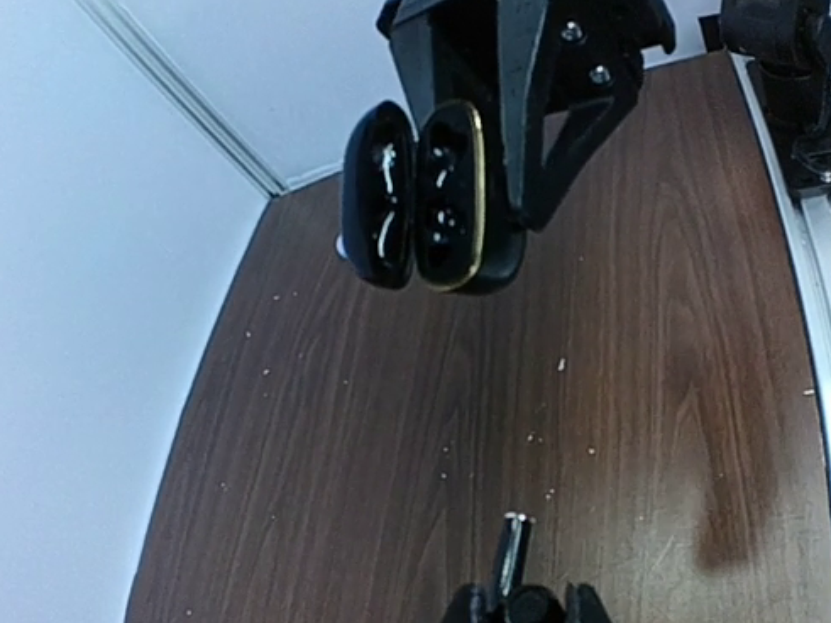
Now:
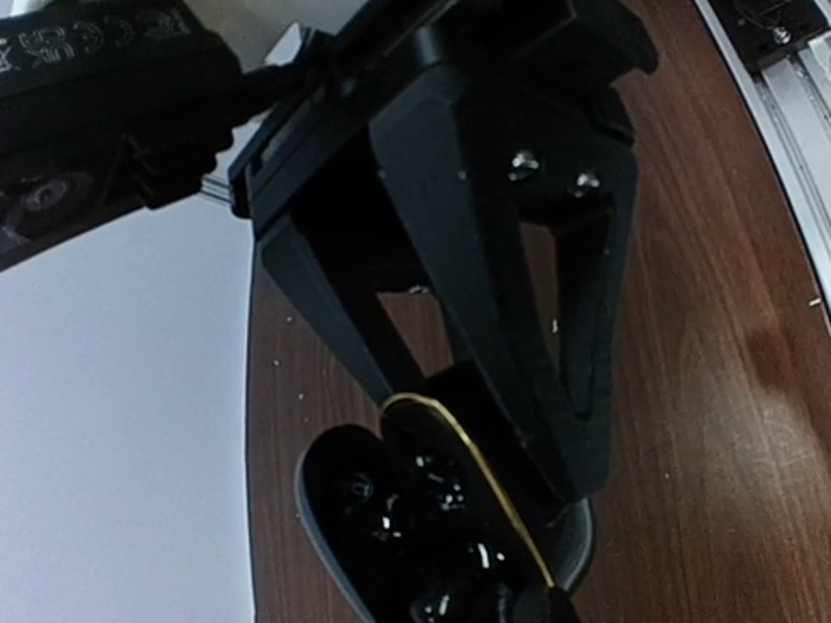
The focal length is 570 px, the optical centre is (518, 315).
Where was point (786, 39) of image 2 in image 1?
[828, 179]
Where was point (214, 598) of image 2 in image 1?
[99, 543]
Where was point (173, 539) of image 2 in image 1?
[81, 467]
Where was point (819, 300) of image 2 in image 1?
[813, 391]
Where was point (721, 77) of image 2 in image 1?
[766, 196]
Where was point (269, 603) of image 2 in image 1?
[158, 566]
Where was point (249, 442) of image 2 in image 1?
[190, 403]
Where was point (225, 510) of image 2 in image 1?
[142, 460]
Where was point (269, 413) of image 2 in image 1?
[224, 381]
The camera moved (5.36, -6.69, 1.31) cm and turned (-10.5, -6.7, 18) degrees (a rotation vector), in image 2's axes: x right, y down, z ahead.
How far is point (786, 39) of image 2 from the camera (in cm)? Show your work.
In image 1: (828, 179)
Lens distortion: too large to triangulate
Depth by eye ~ 32.4 cm
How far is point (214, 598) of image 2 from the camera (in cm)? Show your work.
In image 1: (99, 543)
Lens distortion: too large to triangulate
Depth by eye ~ 60.3 cm
